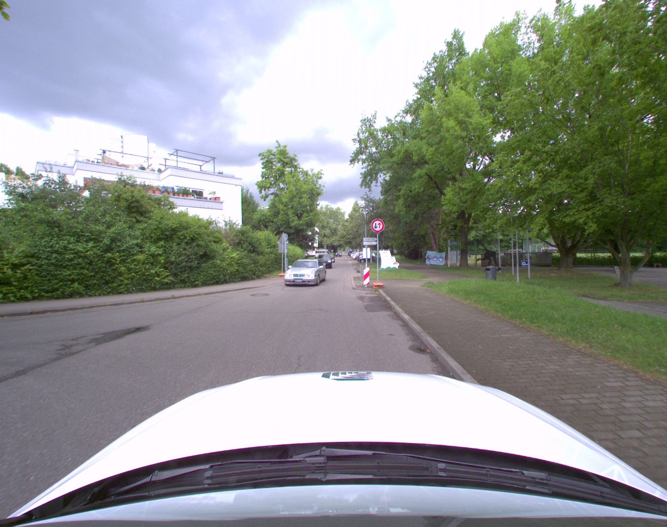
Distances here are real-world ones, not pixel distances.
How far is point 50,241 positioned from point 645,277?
99.4 feet

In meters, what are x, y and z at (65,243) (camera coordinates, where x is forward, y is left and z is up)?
(10.30, 8.77, 0.64)

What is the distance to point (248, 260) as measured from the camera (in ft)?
58.8

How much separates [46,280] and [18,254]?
1.03m

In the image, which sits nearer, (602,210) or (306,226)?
(602,210)

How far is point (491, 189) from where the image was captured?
49.3 ft

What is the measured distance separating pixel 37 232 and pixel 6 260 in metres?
1.38

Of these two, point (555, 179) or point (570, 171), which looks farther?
point (570, 171)

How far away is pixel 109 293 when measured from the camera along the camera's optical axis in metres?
11.3

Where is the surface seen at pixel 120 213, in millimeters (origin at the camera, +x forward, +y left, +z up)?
(12481, 8487, 1967)

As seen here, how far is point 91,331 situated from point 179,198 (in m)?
17.1

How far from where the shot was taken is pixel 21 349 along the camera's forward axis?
5.41 meters

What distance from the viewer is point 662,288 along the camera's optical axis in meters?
13.5

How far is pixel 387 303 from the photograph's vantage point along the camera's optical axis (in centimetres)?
952

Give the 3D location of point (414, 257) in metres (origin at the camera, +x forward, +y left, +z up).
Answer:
(58.31, -15.58, 1.16)

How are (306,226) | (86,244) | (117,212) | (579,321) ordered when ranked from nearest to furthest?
(579,321) → (86,244) → (117,212) → (306,226)

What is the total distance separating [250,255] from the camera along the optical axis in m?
18.3

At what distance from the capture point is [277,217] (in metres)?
36.3

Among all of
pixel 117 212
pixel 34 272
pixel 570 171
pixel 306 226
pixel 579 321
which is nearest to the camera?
pixel 579 321

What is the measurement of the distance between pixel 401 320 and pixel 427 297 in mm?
3084

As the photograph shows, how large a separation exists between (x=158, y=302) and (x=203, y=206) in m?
14.1

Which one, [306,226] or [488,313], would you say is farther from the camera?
[306,226]

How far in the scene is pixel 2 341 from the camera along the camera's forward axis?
580cm
